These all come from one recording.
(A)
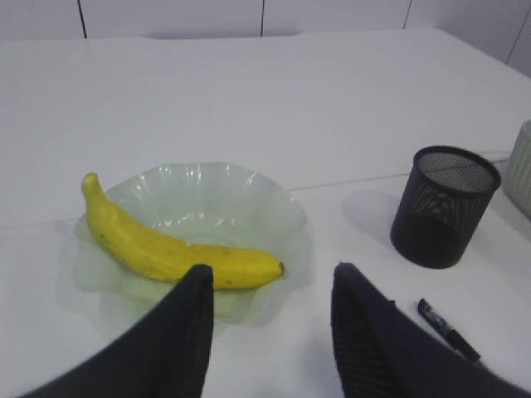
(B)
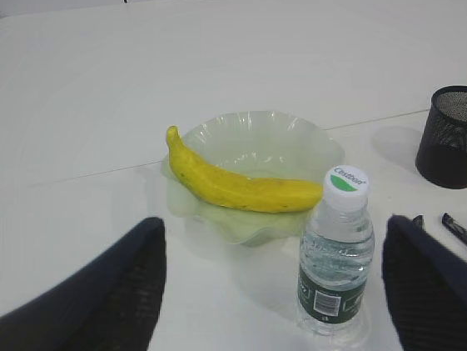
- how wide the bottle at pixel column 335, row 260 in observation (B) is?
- 5.7 cm, roughly.
